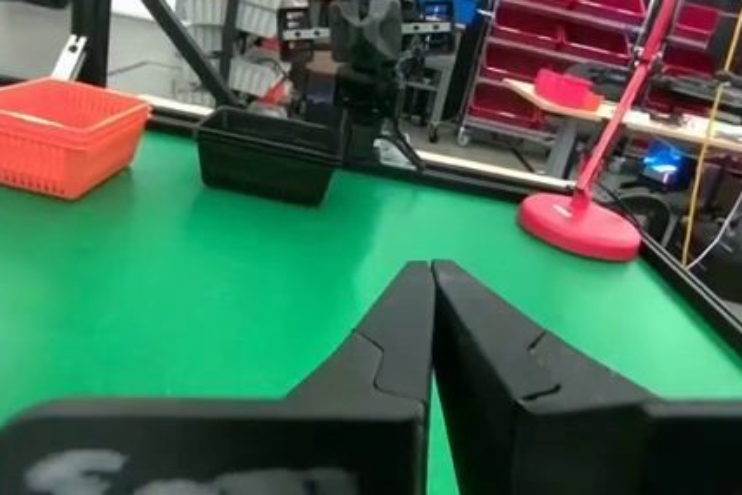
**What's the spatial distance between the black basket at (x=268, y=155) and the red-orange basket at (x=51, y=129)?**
Approx. 192 mm

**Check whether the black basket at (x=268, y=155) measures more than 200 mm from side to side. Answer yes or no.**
No

